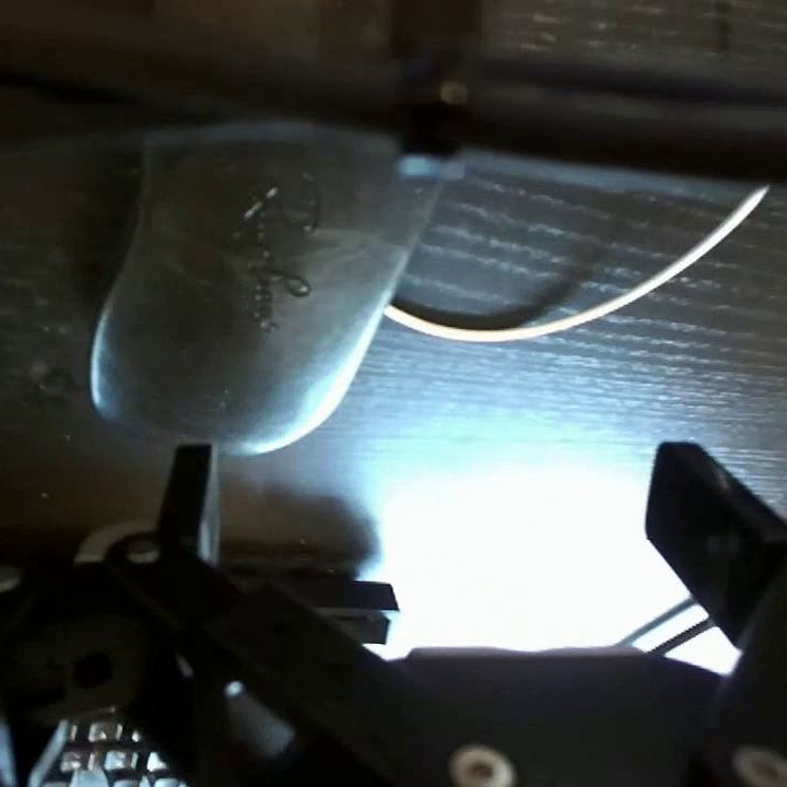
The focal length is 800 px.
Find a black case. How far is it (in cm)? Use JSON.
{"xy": [250, 296], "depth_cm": 21.3}
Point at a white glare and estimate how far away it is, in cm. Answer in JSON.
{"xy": [523, 547], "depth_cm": 36.7}
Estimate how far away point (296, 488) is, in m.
0.316
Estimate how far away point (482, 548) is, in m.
0.363
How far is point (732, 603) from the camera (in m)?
0.132
